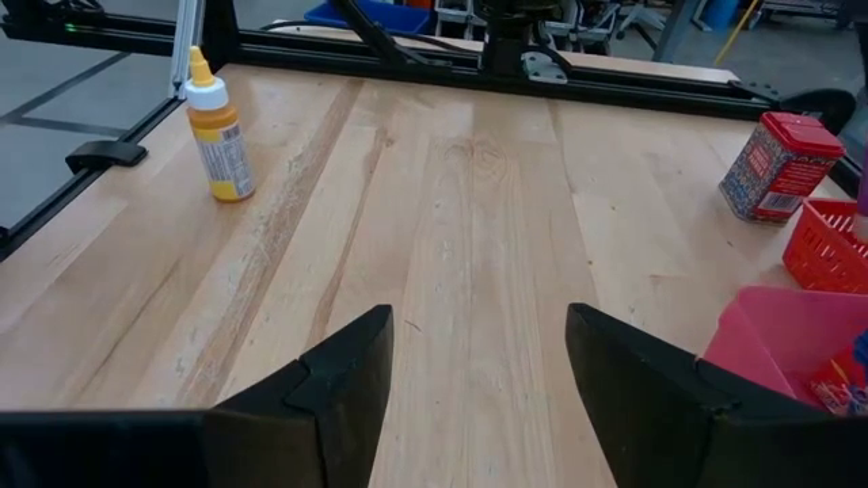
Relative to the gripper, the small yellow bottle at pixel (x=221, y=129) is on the left.
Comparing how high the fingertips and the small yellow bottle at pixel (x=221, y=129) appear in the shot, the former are lower.
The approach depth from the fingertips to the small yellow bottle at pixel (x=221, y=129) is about 9.3 inches.
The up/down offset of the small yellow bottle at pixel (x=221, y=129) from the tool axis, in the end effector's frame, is 1.0 inches up.
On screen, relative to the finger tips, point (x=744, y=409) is lower.
